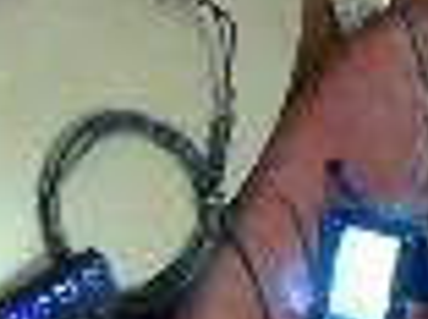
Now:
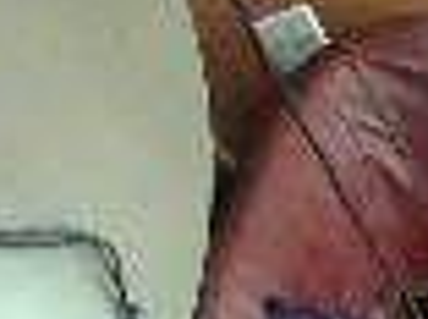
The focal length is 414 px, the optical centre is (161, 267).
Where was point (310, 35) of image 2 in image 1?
[377, 4]
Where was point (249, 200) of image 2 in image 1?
[327, 76]
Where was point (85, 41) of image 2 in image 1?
out of view
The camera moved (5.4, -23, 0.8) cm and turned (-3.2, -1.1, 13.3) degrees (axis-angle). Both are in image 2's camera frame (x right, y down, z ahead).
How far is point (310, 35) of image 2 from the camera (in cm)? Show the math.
Match in image 1: (377, 4)
Lens distortion: too large to triangulate
Depth ≈ 60.9 cm
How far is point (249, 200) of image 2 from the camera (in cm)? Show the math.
Match in image 1: (327, 76)
Lens distortion: too large to triangulate
Depth ≈ 45.9 cm
